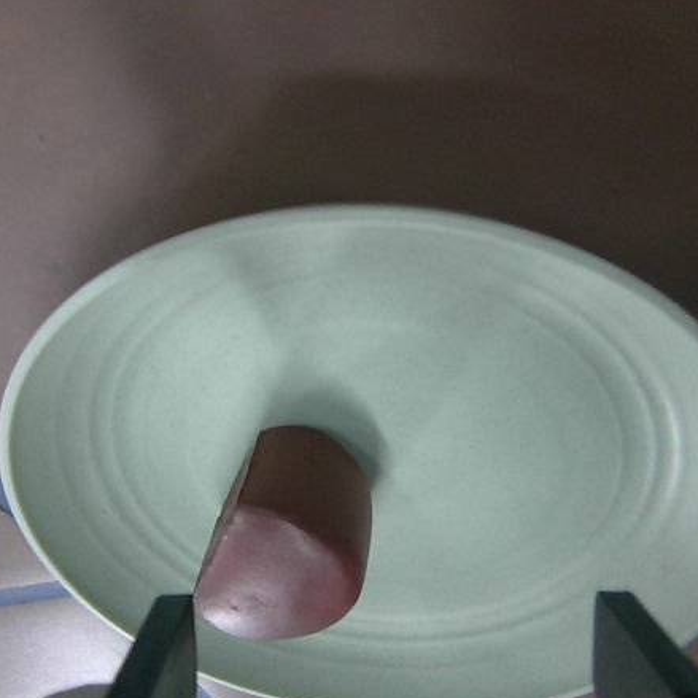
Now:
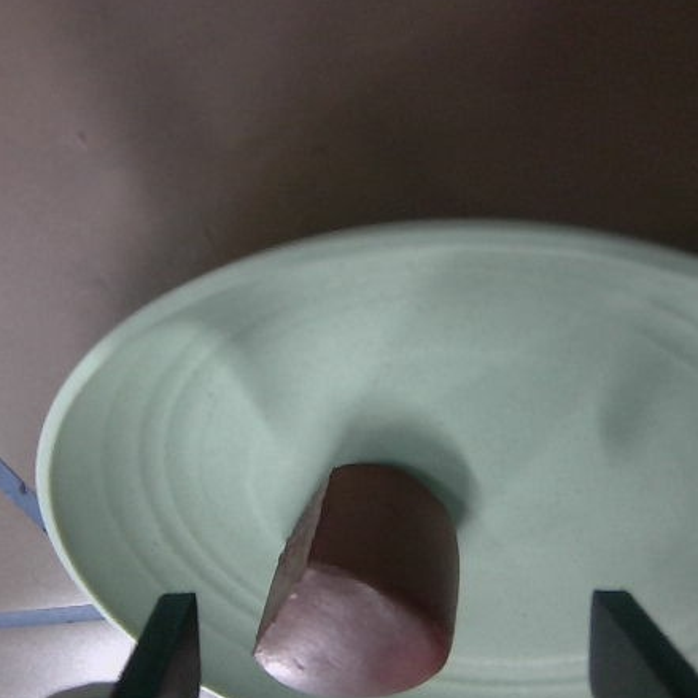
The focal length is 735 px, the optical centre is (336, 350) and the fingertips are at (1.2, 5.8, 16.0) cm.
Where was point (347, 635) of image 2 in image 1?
[273, 571]
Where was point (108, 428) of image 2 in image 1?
[62, 400]
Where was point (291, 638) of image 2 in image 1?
[225, 579]
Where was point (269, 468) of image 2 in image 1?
[206, 435]
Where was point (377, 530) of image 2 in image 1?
[297, 478]
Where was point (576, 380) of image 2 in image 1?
[461, 347]
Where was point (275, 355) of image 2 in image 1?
[209, 329]
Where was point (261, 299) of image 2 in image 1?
[195, 277]
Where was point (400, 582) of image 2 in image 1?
[317, 519]
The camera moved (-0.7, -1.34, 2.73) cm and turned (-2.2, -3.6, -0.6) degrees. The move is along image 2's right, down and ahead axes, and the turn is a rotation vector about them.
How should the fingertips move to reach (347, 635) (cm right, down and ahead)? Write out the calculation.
In image 1: (273, 571)
Lens distortion: small
Corrected for the turn = (273, 571) rotated by (2.2, 3.6, 0.6) degrees = (318, 539)
Shift in y = 539 - 635 = -96 px
Pixels from centre = 539 - 350 = 189 px
Depth = (focal length × move down - pixels from centre × move ahead) / shift = (735 × (-1.34) - 189 × 2.73) / (-96) = (-984.9 - 515.97) / (-96) = -1500.87 / (-96) = 15.6 cm
Right of the camera = (x - centre x) × depth / focal length = (347 - 336) × 15.6 / 735 = 0.2 cm
Down from the camera = (y - centre y) × depth / focal length = (635 - 350) × 15.6 / 735 = 6.0 cm
Offset = (right, down, depth) - fingertips = (0.2, 6.0, 15.6) - (1.2, 5.8, 16.0) = (-1.0, 0.2, -0.4) cm
Between the fingers? yes
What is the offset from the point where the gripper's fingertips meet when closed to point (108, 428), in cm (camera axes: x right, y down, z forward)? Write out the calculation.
In image 1: (62, 400)
Lens distortion: small
Corrected for the turn = (62, 400) rotated by (2.2, 3.6, 0.6) degrees = (114, 368)
Shift in y = 368 - 428 = -60 px
Pixels from centre = 368 - 350 = 18 px
Depth = (focal length × move down - pixels from centre × move ahead) / shift = (735 × (-1.34) - 18 × 2.73) / (-60) = (-984.9 - 49.14) / (-60) = -1034.04 / (-60) = 17.2 cm
Right of the camera = (x - centre x) × depth / focal length = (108 - 336) × 17.2 / 735 = -5.3 cm
Down from the camera = (y - centre y) × depth / focal length = (428 - 350) × 17.2 / 735 = 1.8 cm
Offset = (right, down, depth) - fingertips = (-5.3, 1.8, 17.2) - (1.2, 5.8, 16.0) = (-6.5, -4.0, 1.2) cm
Between the fingers? no
